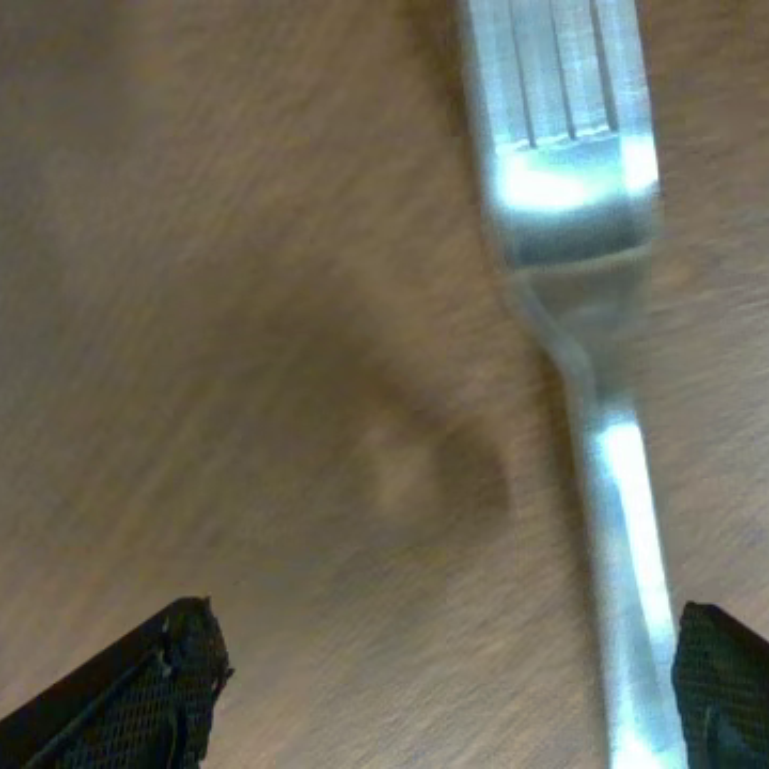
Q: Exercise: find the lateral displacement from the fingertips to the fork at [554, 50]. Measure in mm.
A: right by 19 mm
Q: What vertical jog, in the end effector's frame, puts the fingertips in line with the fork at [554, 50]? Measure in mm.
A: up by 74 mm
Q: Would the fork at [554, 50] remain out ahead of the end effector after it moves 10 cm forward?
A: no
